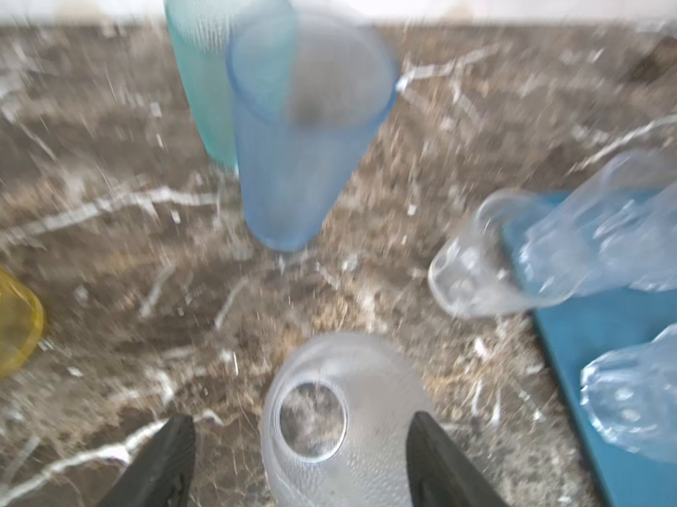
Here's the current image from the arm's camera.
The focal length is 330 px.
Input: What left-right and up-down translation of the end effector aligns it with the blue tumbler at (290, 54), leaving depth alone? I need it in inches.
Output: Left by 0.2 inches, then up by 3.7 inches.
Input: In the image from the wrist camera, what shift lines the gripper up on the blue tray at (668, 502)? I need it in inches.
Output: Right by 10.4 inches, then down by 6.8 inches.
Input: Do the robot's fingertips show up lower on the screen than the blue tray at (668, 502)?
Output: No.
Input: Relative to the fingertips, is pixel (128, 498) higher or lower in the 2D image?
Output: Lower.
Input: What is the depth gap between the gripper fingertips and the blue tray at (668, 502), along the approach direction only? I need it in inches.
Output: 2.8 inches.
